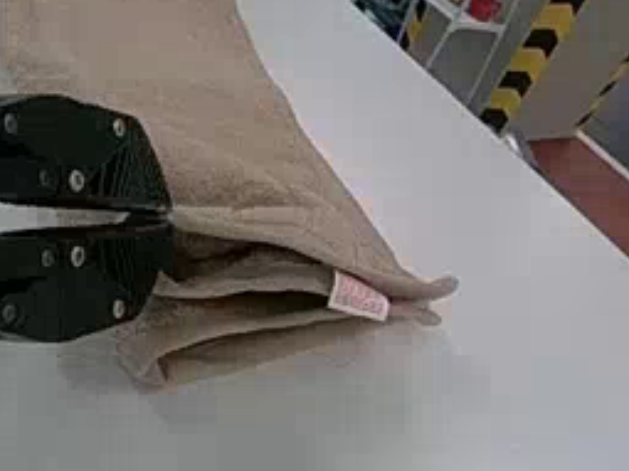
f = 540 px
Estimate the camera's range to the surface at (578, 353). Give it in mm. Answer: about 320 mm
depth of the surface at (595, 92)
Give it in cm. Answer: about 255.6 cm
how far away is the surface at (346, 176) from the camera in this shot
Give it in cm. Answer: about 37.3 cm
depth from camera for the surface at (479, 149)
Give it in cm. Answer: about 47.0 cm
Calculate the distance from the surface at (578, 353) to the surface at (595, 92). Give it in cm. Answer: about 267.9 cm
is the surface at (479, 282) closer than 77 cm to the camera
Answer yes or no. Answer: yes
